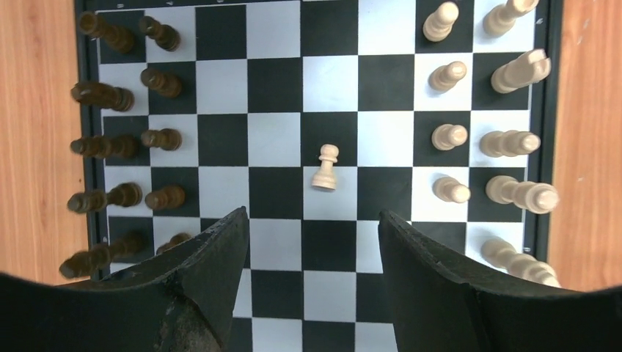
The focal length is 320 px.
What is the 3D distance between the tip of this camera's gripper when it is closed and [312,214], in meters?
0.06

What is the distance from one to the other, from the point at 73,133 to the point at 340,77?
0.21 meters

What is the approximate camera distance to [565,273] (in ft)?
0.73

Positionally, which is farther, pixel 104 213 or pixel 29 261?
pixel 29 261

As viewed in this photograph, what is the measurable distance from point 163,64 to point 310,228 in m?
0.15

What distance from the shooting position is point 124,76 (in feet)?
0.71

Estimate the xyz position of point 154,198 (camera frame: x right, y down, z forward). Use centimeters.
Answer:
(-10.0, 1.2, 19.4)

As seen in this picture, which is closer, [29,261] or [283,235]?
[283,235]

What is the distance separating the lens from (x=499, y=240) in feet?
0.66

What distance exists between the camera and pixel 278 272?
218 millimetres

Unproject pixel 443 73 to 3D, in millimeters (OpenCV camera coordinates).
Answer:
(72, -60, 180)

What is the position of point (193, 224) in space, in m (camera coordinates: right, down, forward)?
(-0.086, 0.031, 0.221)

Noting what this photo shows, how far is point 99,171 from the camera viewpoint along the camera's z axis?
0.741 feet

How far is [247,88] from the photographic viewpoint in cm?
21.0

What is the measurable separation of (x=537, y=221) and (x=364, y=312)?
4.97 inches

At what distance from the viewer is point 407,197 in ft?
0.68

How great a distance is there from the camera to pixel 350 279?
8.43 inches

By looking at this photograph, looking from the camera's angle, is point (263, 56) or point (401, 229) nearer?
point (401, 229)

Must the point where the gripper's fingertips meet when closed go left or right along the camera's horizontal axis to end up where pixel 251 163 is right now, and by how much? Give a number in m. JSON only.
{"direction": "left", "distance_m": 0.043}

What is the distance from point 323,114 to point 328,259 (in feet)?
0.32

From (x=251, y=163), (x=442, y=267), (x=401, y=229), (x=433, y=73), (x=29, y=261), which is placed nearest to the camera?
(x=442, y=267)

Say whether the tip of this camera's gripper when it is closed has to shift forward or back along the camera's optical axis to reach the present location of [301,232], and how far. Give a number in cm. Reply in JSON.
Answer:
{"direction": "forward", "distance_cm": 6.5}

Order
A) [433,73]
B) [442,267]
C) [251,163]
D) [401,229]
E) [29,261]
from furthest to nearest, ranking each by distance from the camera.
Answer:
[29,261] → [251,163] → [433,73] → [401,229] → [442,267]

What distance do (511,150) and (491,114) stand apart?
39mm

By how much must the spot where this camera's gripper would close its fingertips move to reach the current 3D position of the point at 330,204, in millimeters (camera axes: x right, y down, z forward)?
(10, 0, 62)

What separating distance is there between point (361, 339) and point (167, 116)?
203 millimetres

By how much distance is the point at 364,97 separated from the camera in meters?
0.20
